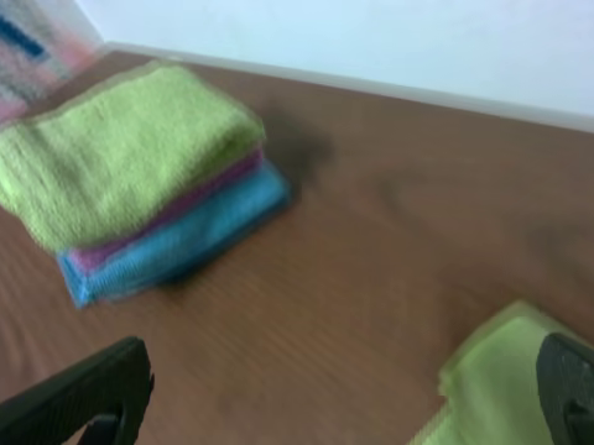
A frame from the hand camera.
1. Lateral shift needed to align the end effector with the purple cloth at pixel (87, 258)? I need it in mm. Answer in a sentence.
To be in line with the purple cloth at pixel (87, 258), the fingertips should slide 154 mm left.
2. what is distance of the purple cloth at pixel (87, 258) to the camera
I need it in mm. Answer in a sentence.
Relative to the camera, the purple cloth at pixel (87, 258) sits at a depth of 243 mm.
